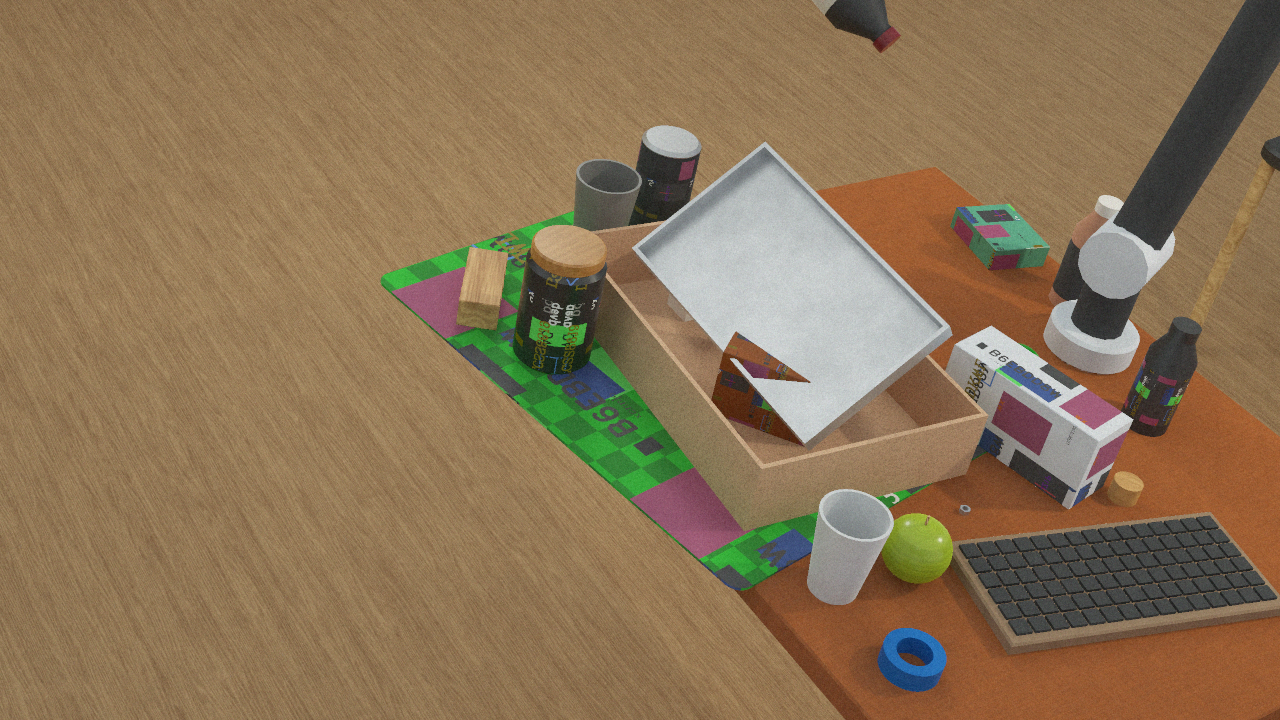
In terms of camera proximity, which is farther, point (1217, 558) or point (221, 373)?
point (221, 373)

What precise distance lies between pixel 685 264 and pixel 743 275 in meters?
0.063

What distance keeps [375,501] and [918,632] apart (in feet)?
4.116

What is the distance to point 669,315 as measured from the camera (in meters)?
1.727

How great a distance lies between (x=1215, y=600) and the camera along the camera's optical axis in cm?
149.5

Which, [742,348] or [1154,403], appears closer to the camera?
[742,348]

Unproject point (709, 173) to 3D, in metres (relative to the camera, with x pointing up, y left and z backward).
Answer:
(0.392, -0.146, -3.438)

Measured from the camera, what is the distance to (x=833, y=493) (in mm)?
1413

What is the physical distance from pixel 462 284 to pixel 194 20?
86.11 inches

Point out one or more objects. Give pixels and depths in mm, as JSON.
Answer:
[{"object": "box", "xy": [999, 237], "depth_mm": 1932}, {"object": "tray", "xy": [792, 292], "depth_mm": 1592}]

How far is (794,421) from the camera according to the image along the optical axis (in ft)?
5.034

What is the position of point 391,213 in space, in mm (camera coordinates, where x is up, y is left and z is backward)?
(278, 472, -3108)

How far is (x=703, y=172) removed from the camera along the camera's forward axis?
343.7 cm

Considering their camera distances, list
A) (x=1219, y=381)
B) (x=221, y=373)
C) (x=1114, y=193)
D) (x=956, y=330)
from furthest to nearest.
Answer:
(x=1114, y=193), (x=1219, y=381), (x=221, y=373), (x=956, y=330)

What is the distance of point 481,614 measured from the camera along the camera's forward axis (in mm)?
2326

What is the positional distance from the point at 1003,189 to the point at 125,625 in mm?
2178

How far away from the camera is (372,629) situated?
2.268 meters

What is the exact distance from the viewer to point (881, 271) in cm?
157.3
